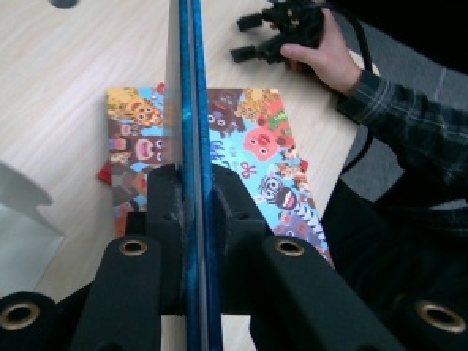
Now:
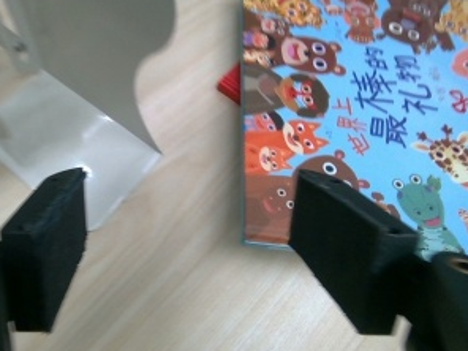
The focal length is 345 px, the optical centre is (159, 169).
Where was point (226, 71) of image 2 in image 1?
[101, 166]
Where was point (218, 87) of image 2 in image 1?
[98, 177]
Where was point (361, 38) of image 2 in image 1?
hidden
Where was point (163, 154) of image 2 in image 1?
[66, 235]
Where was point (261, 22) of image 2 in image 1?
[121, 128]
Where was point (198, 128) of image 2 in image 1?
[88, 211]
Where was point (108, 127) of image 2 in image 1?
[25, 223]
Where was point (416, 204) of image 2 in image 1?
hidden
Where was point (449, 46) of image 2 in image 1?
[242, 128]
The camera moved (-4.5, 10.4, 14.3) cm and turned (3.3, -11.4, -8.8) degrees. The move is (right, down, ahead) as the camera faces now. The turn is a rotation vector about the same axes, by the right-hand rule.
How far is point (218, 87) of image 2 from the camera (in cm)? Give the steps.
Match in image 1: (98, 177)
Lens distortion: small
With the camera's turn undone = (98, 177) rotated by (-3.3, 11.4, 8.8) degrees = (165, 193)
Parallax in y = 193 - 87 = 106 px
Pixels from centre = 193 - 169 = 24 px
Depth = (focal length * move down - pixels from centre * move ahead) / parallax = (345 * 10.4 - 24 * 14.3) / 106 = (3588 - 343.2) / 106 = 3244.8 / 106 = 30.6 cm
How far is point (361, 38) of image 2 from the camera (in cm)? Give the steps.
Match in image 1: hidden, so can't triangulate
Depth ~ 30.1 cm
